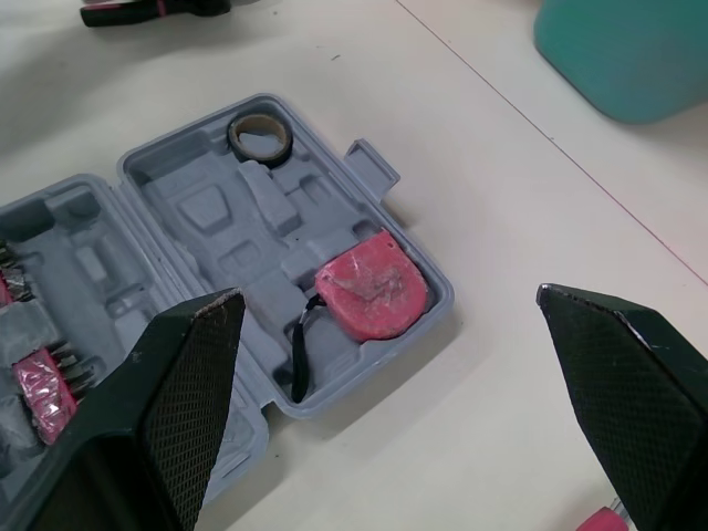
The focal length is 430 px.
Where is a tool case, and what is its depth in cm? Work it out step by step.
Pixel: (108, 254)
Endpoints: (88, 368), (372, 148)
Size in the image = √((372 - 88)² + (368 - 148)²) = 359 px
Physical size ≈ 21.0 cm
Depth = focal length · physical size / size in the image = 430 · 21.0 / 359 = 25.2 cm
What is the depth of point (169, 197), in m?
0.28
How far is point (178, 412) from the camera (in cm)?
6.5
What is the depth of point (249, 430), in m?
0.21
